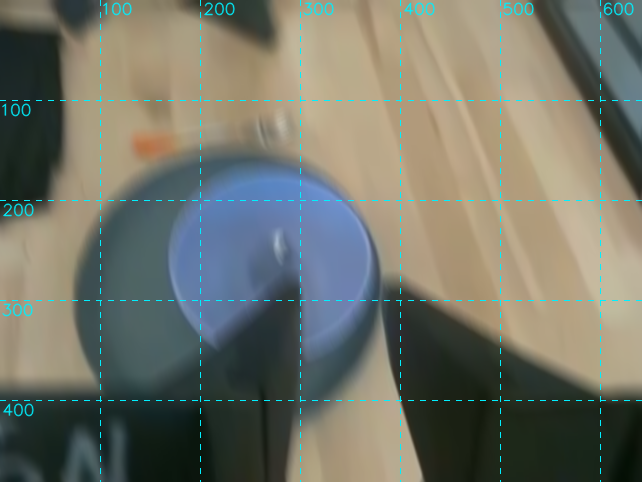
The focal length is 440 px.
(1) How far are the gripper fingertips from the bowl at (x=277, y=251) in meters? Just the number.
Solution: 0.293
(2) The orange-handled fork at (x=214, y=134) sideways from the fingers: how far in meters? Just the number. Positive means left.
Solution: 0.105
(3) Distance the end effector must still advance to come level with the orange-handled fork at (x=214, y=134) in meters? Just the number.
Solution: 0.382
